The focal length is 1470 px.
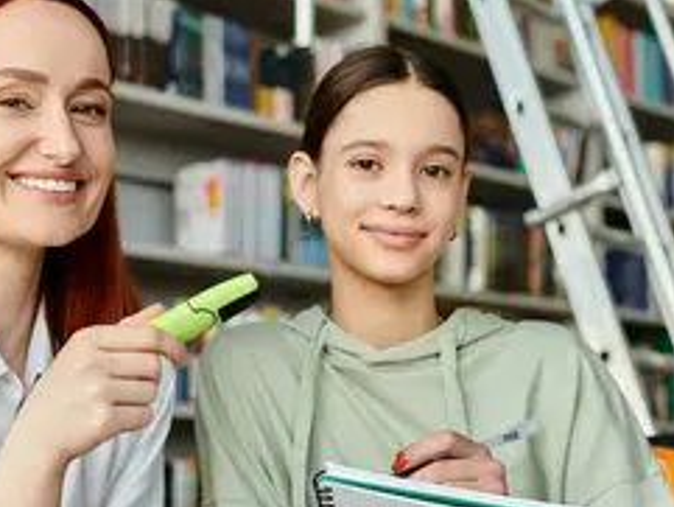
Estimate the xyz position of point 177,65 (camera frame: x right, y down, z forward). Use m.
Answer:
(-0.31, -0.36, 2.81)

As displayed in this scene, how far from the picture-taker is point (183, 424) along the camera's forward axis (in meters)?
2.97

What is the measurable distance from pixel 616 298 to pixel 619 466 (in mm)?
2519

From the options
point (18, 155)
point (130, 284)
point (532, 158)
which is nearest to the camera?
point (18, 155)

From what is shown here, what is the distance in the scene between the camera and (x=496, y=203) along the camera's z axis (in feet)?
12.4

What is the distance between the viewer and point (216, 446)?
136cm

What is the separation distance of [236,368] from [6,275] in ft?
1.11

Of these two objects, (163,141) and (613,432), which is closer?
(613,432)

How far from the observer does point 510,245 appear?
3.45m

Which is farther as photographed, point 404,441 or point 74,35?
point 404,441

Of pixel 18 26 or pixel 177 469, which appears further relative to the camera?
pixel 177 469

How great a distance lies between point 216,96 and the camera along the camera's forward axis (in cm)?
290

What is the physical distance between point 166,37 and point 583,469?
1.63 metres

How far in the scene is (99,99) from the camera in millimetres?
1119

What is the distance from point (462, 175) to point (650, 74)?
274cm

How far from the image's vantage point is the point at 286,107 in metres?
3.03

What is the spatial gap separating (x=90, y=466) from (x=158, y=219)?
2.04 metres

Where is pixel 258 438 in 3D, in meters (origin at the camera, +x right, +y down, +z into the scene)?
(-0.07, 0.17, 1.36)

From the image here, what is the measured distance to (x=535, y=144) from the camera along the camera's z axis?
250cm

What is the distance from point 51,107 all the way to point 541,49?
9.26ft

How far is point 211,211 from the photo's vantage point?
2.85m

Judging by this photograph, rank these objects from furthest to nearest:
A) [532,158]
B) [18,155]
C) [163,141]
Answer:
[163,141] > [532,158] > [18,155]

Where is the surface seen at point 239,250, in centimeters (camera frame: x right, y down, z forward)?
(-19, -1, 285)
